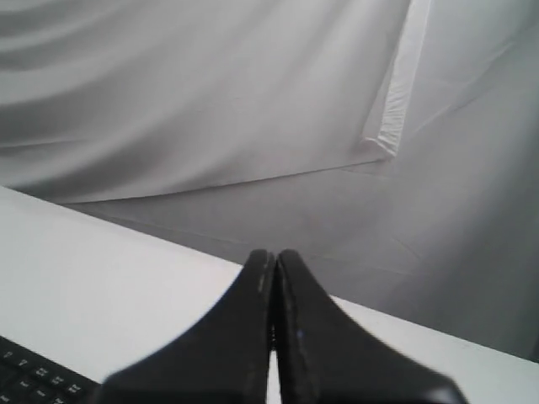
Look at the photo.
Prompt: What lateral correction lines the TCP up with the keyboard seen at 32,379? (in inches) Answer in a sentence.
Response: The arm's lateral step to align the jaws with the keyboard seen at 32,379 is 8.2 in left.

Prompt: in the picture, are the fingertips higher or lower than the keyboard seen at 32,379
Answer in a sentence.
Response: The fingertips are higher in the picture.

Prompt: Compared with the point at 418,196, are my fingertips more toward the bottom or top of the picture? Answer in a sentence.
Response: The fingertips are closer to the bottom edge than the point at 418,196.

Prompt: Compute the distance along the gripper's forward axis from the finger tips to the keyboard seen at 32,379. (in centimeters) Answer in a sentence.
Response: In the gripper's forward direction, the gap from the tips to the keyboard seen at 32,379 measures 19.0 cm.

